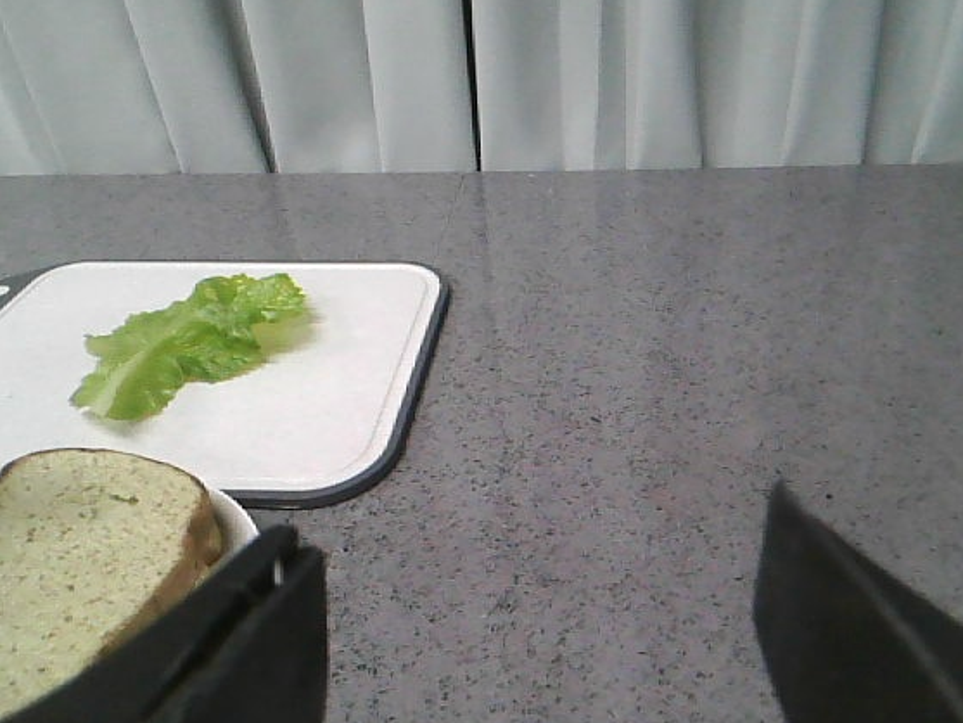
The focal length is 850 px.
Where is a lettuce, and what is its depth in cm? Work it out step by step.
Position in the image: (199, 339)
Edge pixels: (72, 399), (299, 289)
Size in pixels = √((299 − 72)² + (399 − 289)²) = 252 px
True size ≈ 14.6 cm
Distance from the camera = focal length × true size / size in pixels = 850 × 14.6 / 252 = 49.2 cm
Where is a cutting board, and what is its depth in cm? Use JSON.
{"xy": [303, 431], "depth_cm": 46.8}
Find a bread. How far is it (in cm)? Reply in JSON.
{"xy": [92, 540], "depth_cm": 35.3}
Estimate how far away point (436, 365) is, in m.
0.525
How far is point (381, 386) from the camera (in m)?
0.497
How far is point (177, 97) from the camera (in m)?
0.757
